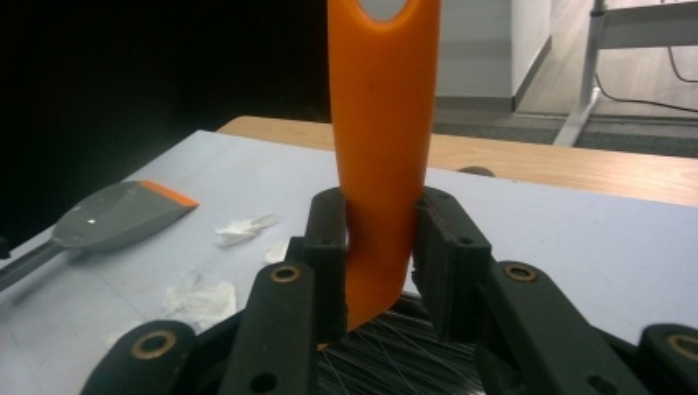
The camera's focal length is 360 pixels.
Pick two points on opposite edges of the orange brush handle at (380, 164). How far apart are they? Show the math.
Physical size ≈ 2.3 cm
Edge pixels: (338, 164), (425, 164)
Apparent size = 425 - 338 = 87 px
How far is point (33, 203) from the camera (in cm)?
72.2
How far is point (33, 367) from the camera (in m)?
0.338
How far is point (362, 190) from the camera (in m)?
0.093
